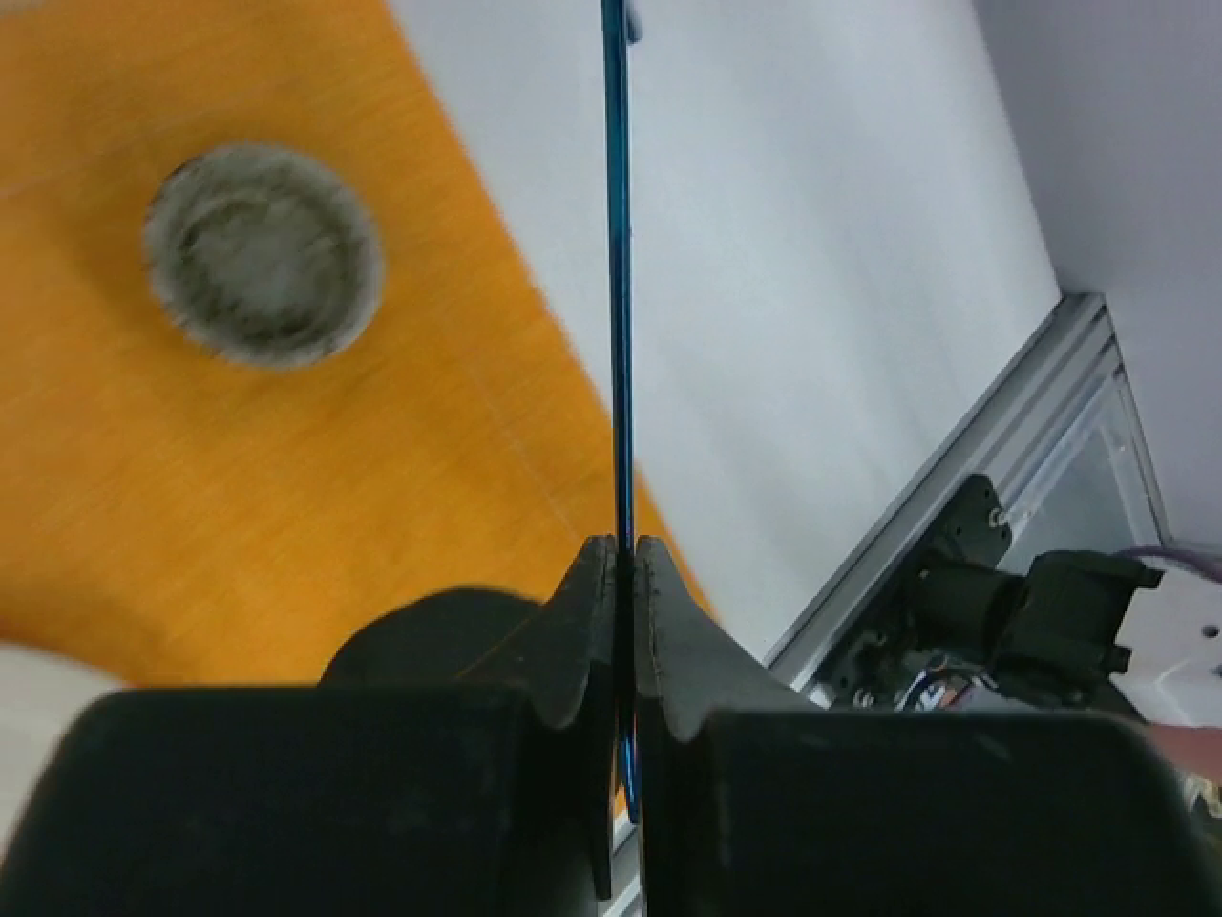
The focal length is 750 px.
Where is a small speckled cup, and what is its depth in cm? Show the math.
Location: (262, 253)
Edges: (216, 352), (312, 159)
Apparent size = √((312 - 216)² + (352 - 159)²) = 216 px
Real size ≈ 7.1 cm
Depth = focal length · real size / apparent size = 750 · 7.1 / 216 = 24.7 cm
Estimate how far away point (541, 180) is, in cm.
32.9
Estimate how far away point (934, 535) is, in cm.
49.7
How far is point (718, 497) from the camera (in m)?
0.40
